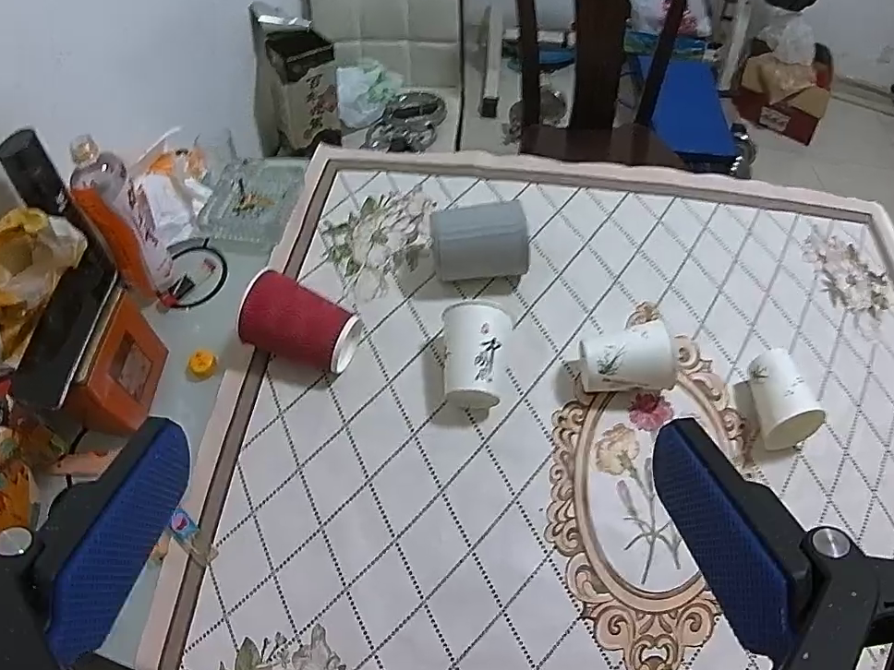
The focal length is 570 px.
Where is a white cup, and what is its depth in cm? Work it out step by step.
Position in the image: (477, 328)
Edges: (477, 301), (477, 410)
Span in the image = 410 − 301 = 109 px
Real span ≈ 10.6 cm
Depth = focal length × real span ÷ span in the image = 570 × 10.6 ÷ 109 = 55.4 cm
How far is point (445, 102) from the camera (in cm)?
142.3
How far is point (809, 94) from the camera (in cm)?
178.7
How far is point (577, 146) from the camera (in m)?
1.375
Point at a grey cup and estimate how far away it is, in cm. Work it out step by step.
Position in the image: (477, 240)
Edges: (431, 246), (529, 236)
Span in the image = √((529 − 431)² + (246 − 236)²) = 99 px
Real span ≈ 10.5 cm
Depth = focal length × real span ÷ span in the image = 570 × 10.5 ÷ 99 = 60.5 cm
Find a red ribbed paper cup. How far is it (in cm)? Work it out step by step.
Position in the image: (286, 319)
Edges: (286, 357), (312, 291)
Span in the image = √((312 − 286)² + (357 − 291)²) = 71 px
Real span ≈ 7.3 cm
Depth = focal length × real span ÷ span in the image = 570 × 7.3 ÷ 71 = 58.6 cm
